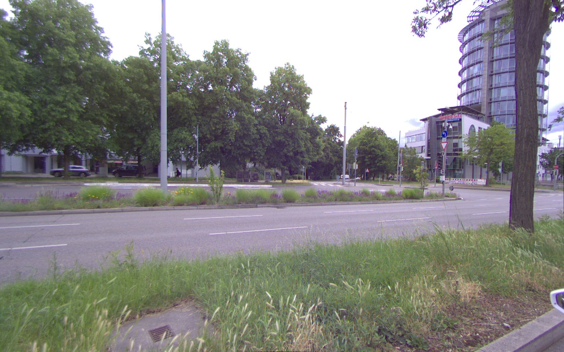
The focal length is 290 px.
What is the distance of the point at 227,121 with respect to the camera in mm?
30962

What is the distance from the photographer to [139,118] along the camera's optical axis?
28713 millimetres

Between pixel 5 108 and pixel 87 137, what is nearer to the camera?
pixel 5 108

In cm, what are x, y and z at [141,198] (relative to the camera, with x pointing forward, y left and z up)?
(1279, 629, -86)

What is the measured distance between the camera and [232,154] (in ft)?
110

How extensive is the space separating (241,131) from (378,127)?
4889 centimetres

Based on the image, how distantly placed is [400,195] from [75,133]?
87.3 ft

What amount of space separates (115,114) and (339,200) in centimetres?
2429

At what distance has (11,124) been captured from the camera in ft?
64.8

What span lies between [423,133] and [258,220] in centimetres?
7175

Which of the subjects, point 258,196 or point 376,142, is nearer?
point 258,196

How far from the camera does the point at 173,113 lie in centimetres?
2972

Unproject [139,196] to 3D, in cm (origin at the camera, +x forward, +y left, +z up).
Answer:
(1278, 640, -77)

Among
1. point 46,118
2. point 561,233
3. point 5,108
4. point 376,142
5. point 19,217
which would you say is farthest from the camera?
point 376,142

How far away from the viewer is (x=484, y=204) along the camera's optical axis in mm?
17554

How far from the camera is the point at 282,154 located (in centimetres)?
3470

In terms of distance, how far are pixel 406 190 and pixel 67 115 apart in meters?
27.2

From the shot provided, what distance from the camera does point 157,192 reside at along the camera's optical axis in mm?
13116

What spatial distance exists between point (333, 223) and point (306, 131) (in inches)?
1021

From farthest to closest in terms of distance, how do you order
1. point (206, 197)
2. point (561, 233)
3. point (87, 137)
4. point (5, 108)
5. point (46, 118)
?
point (87, 137) → point (46, 118) → point (5, 108) → point (206, 197) → point (561, 233)

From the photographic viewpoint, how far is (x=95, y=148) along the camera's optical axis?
93.0 feet

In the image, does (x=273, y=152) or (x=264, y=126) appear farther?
(x=273, y=152)

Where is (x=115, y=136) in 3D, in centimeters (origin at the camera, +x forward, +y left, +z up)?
(2961, 1729, 407)
